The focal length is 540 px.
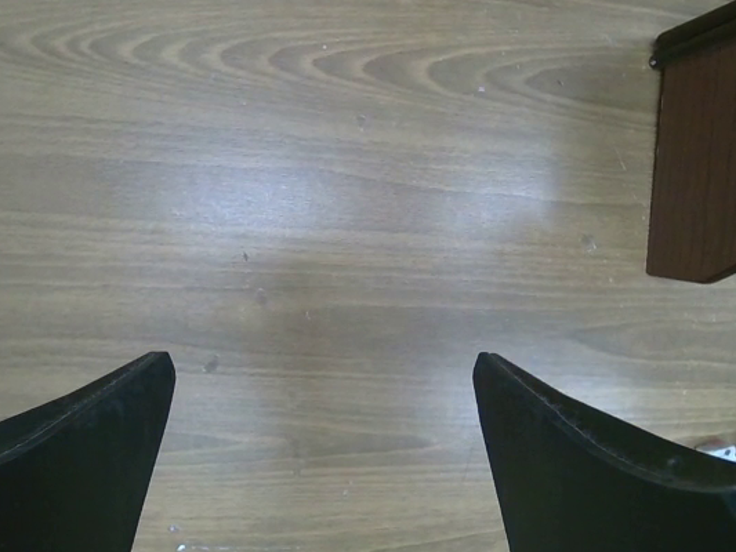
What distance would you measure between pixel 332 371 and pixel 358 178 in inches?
4.33

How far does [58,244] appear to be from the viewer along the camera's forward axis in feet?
0.924

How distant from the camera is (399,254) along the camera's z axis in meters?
0.309

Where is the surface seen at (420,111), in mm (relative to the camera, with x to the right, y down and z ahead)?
(29, -92, 306)

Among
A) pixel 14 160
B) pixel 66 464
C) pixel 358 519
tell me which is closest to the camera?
pixel 66 464

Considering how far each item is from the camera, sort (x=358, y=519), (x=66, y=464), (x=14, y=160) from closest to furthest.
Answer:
1. (x=66, y=464)
2. (x=14, y=160)
3. (x=358, y=519)

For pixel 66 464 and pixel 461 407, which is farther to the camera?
pixel 461 407

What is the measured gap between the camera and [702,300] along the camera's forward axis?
0.339 metres

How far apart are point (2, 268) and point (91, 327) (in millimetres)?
56

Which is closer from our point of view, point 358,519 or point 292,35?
point 292,35

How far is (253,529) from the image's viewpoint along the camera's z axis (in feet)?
1.006

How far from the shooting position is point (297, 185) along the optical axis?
11.75 inches

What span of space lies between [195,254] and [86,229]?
2.32 inches

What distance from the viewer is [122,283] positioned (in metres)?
0.288

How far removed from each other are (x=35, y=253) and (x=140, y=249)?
0.055m

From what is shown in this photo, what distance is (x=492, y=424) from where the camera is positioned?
135 mm

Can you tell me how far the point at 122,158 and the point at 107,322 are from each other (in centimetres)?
8.9

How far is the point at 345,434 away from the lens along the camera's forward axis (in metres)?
0.311

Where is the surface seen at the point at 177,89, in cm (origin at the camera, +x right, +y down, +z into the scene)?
(-10.1, -9.9, 28.6)

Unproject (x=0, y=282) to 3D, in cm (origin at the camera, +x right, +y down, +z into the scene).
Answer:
(-19.6, 0.3, 27.8)

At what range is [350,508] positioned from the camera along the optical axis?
0.314 metres

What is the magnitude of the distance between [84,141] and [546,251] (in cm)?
26.4
